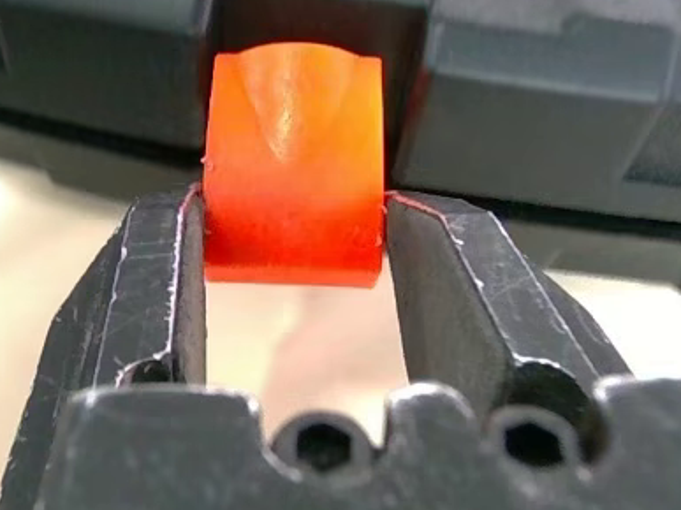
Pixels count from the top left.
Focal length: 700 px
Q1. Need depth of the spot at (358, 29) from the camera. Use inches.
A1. 4.4

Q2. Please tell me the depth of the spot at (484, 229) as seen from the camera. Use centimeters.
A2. 9.0

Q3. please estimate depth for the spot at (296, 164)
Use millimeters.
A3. 106

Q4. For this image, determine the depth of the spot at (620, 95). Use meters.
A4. 0.109

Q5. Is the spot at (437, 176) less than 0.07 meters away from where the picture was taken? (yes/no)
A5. no

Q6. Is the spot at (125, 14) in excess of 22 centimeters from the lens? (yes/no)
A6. no

